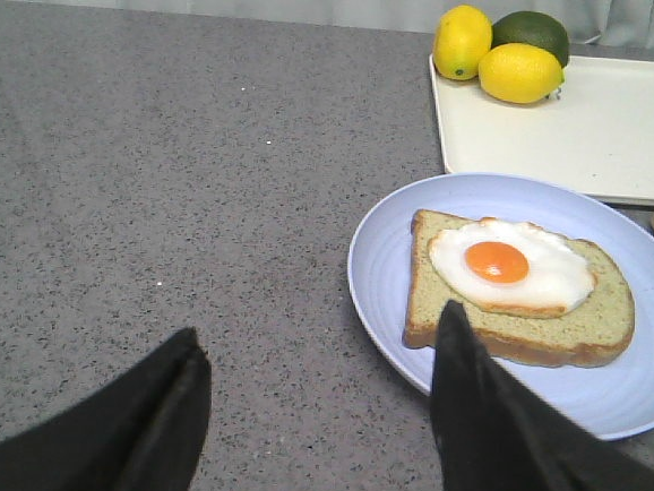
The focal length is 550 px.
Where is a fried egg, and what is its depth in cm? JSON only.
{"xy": [516, 268], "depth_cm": 35.6}
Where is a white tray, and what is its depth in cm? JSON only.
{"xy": [614, 141], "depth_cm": 54.1}
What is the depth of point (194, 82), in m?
0.591
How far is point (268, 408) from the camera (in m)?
0.316
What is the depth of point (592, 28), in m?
0.703
